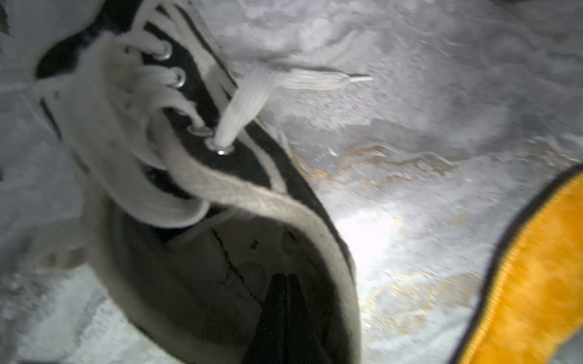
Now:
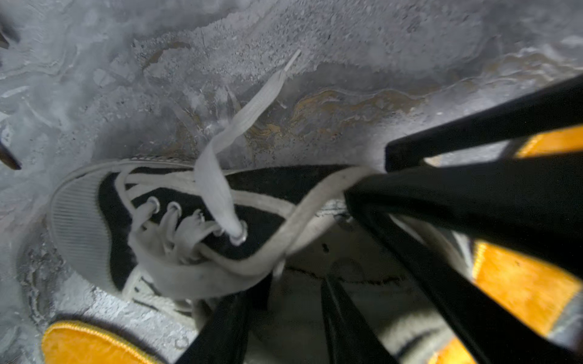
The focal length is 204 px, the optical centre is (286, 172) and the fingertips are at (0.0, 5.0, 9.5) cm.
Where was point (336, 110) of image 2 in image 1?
[382, 165]
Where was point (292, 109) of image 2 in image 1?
[341, 158]
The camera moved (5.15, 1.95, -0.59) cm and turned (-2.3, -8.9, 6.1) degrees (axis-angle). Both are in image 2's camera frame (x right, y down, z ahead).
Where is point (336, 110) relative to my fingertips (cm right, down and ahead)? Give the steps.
Match in image 1: (382, 165)
Lens distortion: small
Without the rotation = (382, 165) rotated by (2.3, 8.9, -6.1) degrees = (423, 143)
Shift in x = 423 − 336 = 87 px
Pixels from centre = 423 − 286 = 137 px
Depth = (focal length × move right − pixels from centre × move ahead) / shift = (204 × 5.15 − 137 × (-0.59)) / 87 = (1050.6 − (-80.83)) / 87 = 1131.43 / 87 = 13.0 cm
Right of the camera ≈ 3.2 cm
Down from the camera ≈ -3.7 cm
Offset = (right, down, depth) − fingertips = (3.2, -3.7, 13.0) − (0.0, 5.0, 9.5) = (3.2, -8.7, 3.5) cm
Between the fingers? no
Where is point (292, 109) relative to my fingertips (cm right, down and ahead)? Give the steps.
Match in image 1: (341, 158)
Lens distortion: small
Without the rotation = (341, 158) rotated by (2.3, 8.9, -6.1) degrees = (375, 141)
Shift in x = 375 − 292 = 83 px
Pixels from centre = 375 − 286 = 89 px
Depth = (focal length × move right − pixels from centre × move ahead) / shift = (204 × 5.15 − 89 × (-0.59)) / 83 = (1050.6 − (-52.51)) / 83 = 1103.11 / 83 = 13.3 cm
Right of the camera ≈ 0.4 cm
Down from the camera ≈ -3.8 cm
Offset = (right, down, depth) − fingertips = (0.4, -3.8, 13.3) − (0.0, 5.0, 9.5) = (0.4, -8.8, 3.8) cm
Between the fingers? no
